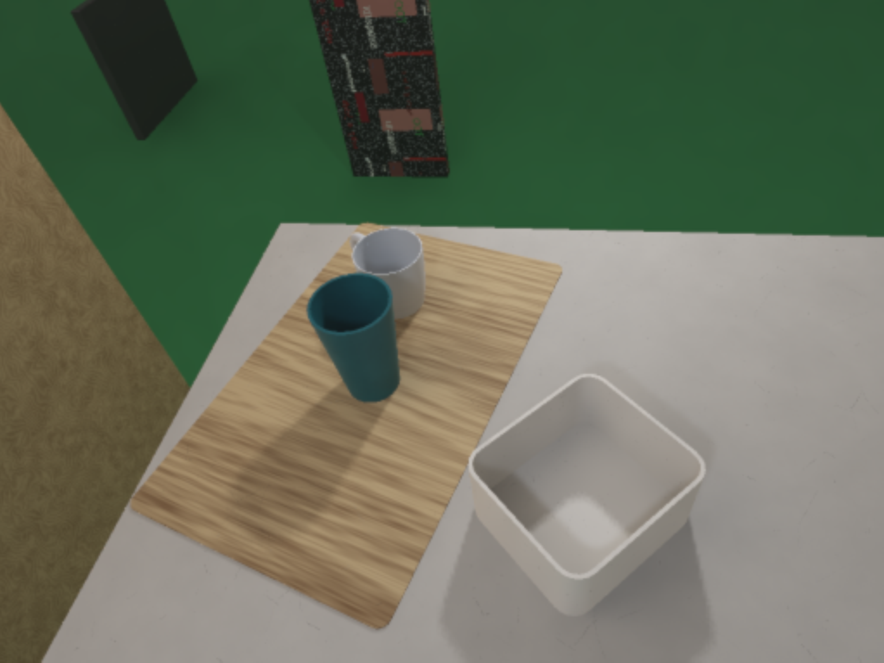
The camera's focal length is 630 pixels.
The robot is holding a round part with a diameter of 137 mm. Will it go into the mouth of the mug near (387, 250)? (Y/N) N
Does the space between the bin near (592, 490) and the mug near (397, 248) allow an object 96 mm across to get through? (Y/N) Y
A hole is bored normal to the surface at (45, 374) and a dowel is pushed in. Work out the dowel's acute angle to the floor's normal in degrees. 90
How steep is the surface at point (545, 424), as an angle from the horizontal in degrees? 90
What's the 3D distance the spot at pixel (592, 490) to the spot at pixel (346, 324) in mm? 264
